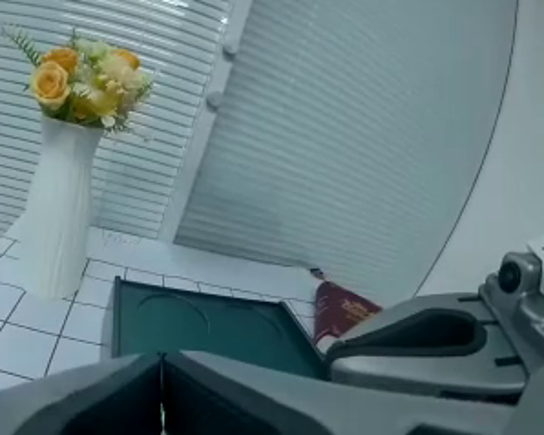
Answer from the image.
Input: Hey, which is nearer the camera, the surface at (179,74) or the surface at (190,211)?
Output: The surface at (179,74)
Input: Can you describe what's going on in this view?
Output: A gripper is held over a white tiled surface with a dark green tray on it. A white vase of yellow, orange and cream flowers stands to the left, and a maroon item with gold markings lies to the right. Ribbed, pale translucent panels form the backdrop.
Input: Estimate depth: the surface at (156,328). In millimeters, please.
Output: 255 millimetres
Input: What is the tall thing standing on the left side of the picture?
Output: A white vase of flowers
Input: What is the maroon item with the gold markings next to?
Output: It is next to the right side of the dark green tray.
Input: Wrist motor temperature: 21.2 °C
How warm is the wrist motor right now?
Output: 21.2 °C
Input: what depth is the green box @ (209,320) at
In millimeters, please.
Output: 311 millimetres
Input: What distance is there between the surface at (154,201) and the green box @ (209,320)? In millimeters, please.
Output: 353 millimetres
